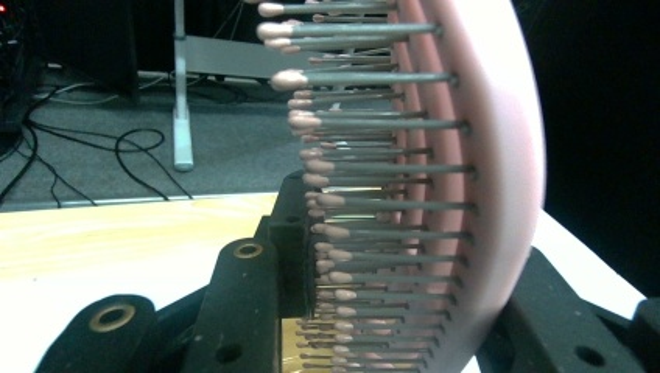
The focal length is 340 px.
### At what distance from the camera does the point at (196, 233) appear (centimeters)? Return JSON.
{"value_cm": 33.6}

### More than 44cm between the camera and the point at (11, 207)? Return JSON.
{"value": true}

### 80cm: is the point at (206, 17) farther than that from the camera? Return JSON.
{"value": true}

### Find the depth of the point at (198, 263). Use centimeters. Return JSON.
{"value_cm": 29.7}

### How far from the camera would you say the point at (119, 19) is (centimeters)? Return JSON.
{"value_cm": 119.5}

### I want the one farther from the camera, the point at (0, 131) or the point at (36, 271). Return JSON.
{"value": "point at (0, 131)"}

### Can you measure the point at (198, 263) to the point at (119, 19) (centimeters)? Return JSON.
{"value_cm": 128.7}

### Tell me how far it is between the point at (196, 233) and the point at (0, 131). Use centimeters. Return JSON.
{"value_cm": 126.2}

